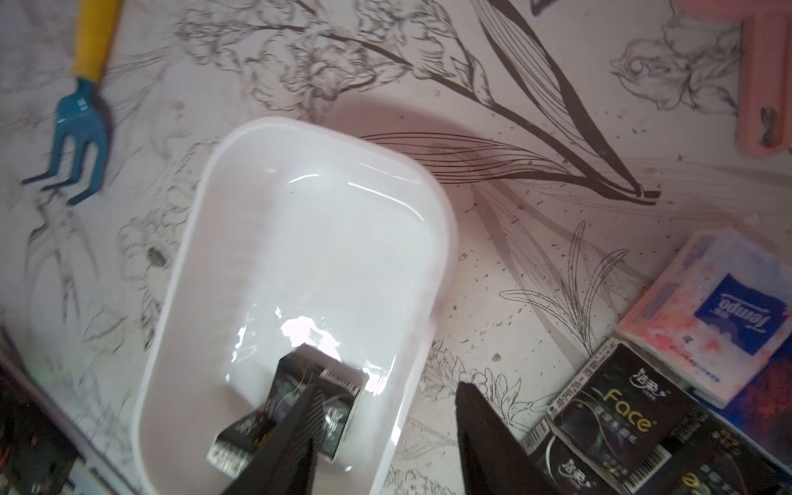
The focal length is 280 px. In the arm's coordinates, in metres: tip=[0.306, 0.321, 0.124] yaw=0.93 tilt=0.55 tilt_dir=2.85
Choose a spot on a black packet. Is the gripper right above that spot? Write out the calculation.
Black packet: at (620, 408)
Spot straight below the gripper: (422, 323)
Error right in the picture ≈ 0.118 m
Error up in the picture ≈ -0.036 m
Picture right, in the arm's axes = (cos(yaw), sin(yaw)) = (cos(0.93), sin(0.93)) = (0.598, 0.802)
Picture up, in the arm's axes = (-sin(yaw), cos(yaw)) = (-0.802, 0.598)
Move = error right × picture right + error up × picture up = 0.118 × (0.598, 0.802) + (-0.036) × (-0.802, 0.598) = (0.099, 0.073) m
Target = tip + move = (0.306, 0.321) + (0.099, 0.073) = (0.405, 0.394) m
Length of the move = √(0.099² + 0.073²) = 0.123 m
Lined up (within 0.02 m)? 0.123 ≥ 0.02, so no
